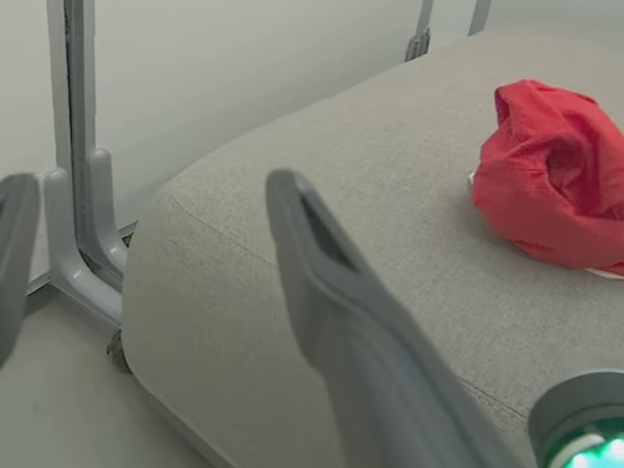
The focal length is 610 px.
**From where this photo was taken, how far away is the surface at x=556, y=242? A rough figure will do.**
about 0.49 metres

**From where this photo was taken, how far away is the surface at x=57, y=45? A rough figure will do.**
about 0.68 metres

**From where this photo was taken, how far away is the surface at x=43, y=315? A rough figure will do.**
about 0.87 metres

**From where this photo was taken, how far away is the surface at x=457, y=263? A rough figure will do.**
about 0.52 metres

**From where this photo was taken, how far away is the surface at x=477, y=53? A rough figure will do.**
about 1.01 metres

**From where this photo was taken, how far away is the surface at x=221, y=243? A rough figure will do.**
about 0.55 metres

